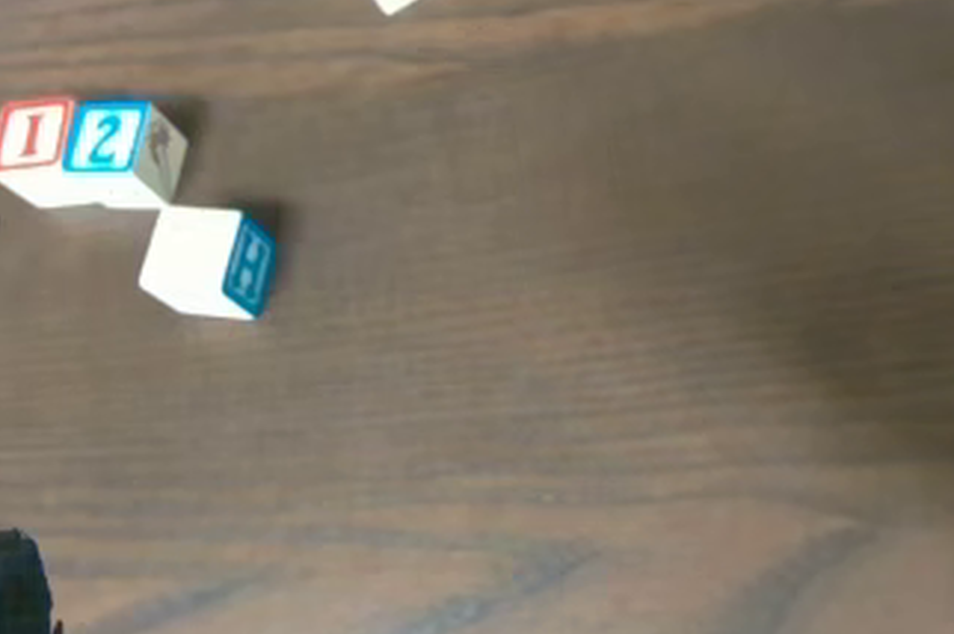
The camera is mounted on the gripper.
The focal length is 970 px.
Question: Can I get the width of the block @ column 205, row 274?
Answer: I'd put it at 41 millimeters.

